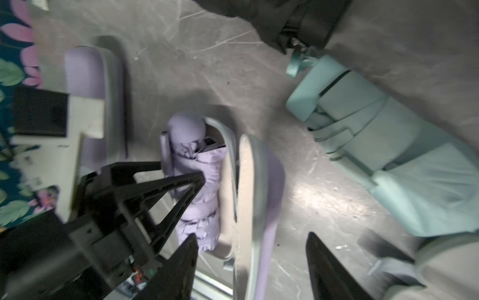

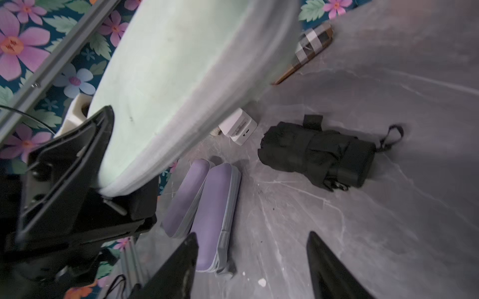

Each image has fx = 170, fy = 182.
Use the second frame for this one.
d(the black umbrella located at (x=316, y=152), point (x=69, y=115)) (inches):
10.8
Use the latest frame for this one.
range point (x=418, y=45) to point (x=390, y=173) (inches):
7.3
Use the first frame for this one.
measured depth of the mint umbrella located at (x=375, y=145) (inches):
4.9
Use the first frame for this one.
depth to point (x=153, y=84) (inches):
9.6
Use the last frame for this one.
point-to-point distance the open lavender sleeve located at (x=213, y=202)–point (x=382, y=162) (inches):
10.3
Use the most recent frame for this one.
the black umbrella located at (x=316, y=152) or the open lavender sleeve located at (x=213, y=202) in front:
black umbrella
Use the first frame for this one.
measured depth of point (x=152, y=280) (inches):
2.6
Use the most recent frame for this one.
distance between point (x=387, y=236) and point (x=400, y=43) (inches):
10.3
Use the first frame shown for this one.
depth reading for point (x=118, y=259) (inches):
5.1
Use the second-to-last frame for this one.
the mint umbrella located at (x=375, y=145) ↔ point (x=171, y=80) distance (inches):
9.5
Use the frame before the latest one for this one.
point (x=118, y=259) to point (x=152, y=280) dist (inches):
3.7
